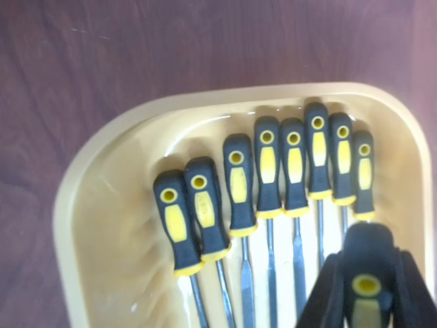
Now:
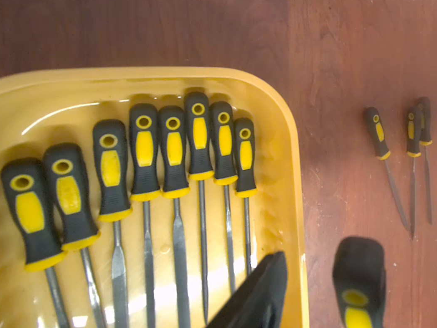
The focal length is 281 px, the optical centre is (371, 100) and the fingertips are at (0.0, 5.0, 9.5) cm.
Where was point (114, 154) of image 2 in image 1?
[241, 171]
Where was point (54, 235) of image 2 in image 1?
[195, 244]
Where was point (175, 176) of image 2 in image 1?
[295, 193]
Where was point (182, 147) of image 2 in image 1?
[302, 164]
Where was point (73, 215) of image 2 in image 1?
[209, 228]
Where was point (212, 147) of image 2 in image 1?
[331, 164]
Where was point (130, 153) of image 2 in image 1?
[256, 168]
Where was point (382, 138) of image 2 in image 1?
out of view
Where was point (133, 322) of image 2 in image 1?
out of view
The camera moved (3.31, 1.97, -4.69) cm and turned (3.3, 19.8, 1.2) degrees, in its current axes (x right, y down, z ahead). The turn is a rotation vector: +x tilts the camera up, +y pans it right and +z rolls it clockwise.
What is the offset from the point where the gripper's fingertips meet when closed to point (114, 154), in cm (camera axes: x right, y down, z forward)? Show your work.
Match in image 1: (241, 171)
Lens distortion: small
Without the rotation = (241, 171) rotated by (-3.3, -19.8, -1.2) degrees = (91, 216)
Shift in y = 216 - 154 = 62 px
Pixels from centre = 216 - 100 = 116 px
Depth = (focal length · move down - pixels from centre · move ahead) / shift = (281 · 1.97 - 116 · (-4.69)) / 62 = (553.57 - (-544.04)) / 62 = 1097.61 / 62 = 17.7 cm
Right of the camera ≈ -16.2 cm
Down from the camera ≈ 3.2 cm
Offset = (right, down, depth) - fingertips = (-16.2, 3.2, 17.7) - (0.0, 5.0, 9.5) = (-16.2, -1.8, 8.2) cm
Would the fingertips close on that exact spot? no
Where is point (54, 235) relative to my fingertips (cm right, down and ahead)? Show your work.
Match in image 1: (195, 244)
Lens distortion: small
Without the rotation = (195, 244) rotated by (-3.3, -19.8, -1.2) degrees = (5, 332)
Shift in y = 332 - 235 = 97 px
Pixels from centre = 332 - 100 = 232 px
Depth = (focal length · move down - pixels from centre · move ahead) / shift = (281 · 1.97 - 232 · (-4.69)) / 97 = (553.57 - (-1088.08)) / 97 = 1641.65 / 97 = 16.9 cm
Right of the camera ≈ -19.2 cm
Down from the camera ≈ 7.6 cm
Offset = (right, down, depth) - fingertips = (-19.2, 7.6, 16.9) - (0.0, 5.0, 9.5) = (-19.2, 2.6, 7.4) cm
Would the fingertips close on that exact spot? no
